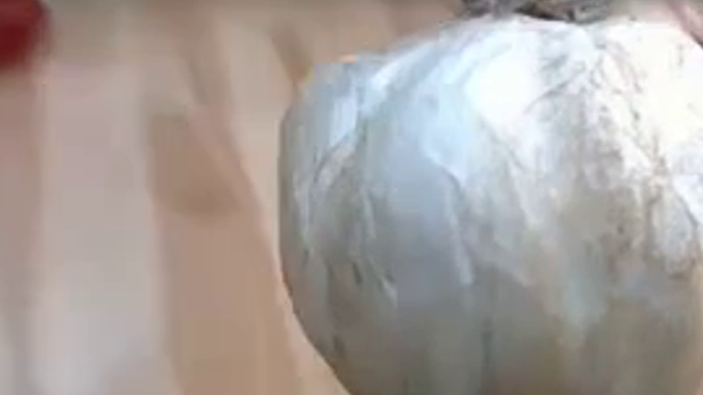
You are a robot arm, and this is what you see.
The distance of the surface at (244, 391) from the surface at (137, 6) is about 24.8 cm.
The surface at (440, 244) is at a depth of 7.3 cm.
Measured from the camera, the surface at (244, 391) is 30.4 cm away.
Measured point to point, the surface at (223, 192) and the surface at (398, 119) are 30.6 cm apart.
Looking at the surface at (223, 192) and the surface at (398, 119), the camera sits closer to the surface at (398, 119).
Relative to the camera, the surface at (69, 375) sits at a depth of 30.0 cm.
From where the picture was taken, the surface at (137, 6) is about 47.1 cm away.
